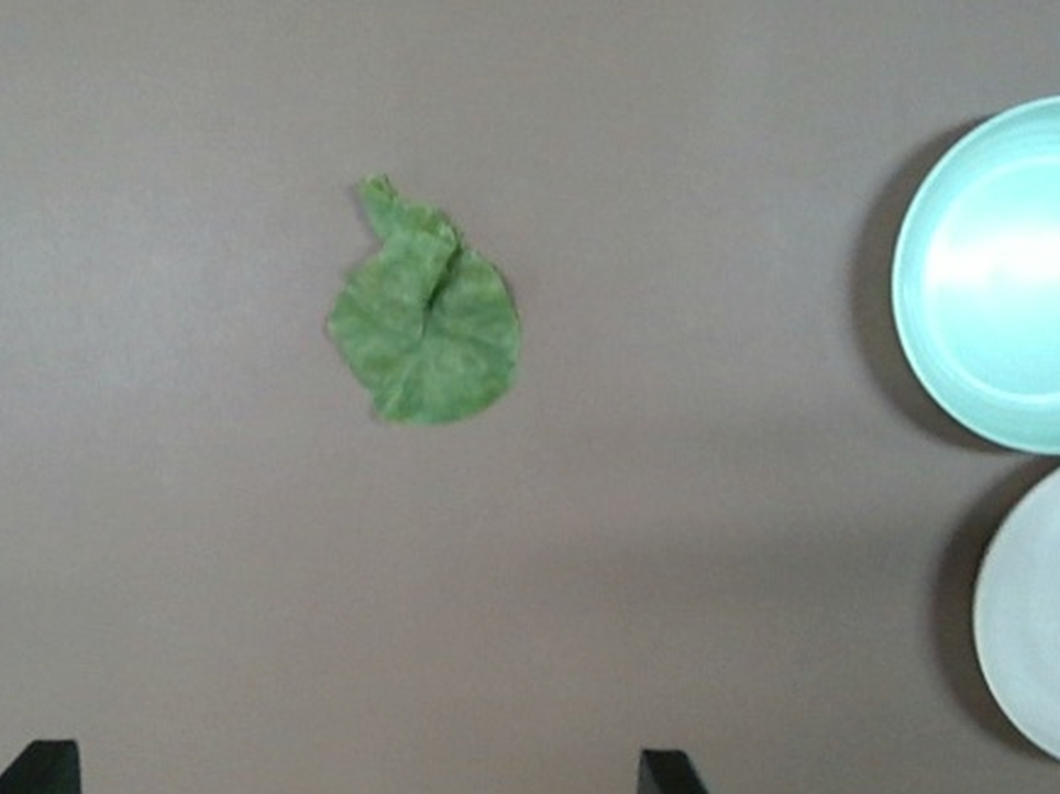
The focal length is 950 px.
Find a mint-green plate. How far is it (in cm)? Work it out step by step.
Location: (1044, 250)
Edge pixels: (1042, 101), (1042, 450)
Apparent size = 450 - 101 = 349 px
Physical size ≈ 19.6 cm
Depth = focal length × physical size / apparent size = 950 × 19.6 / 349 = 53.4 cm
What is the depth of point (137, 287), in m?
0.56
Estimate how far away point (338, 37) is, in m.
0.55
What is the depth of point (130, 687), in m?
0.58
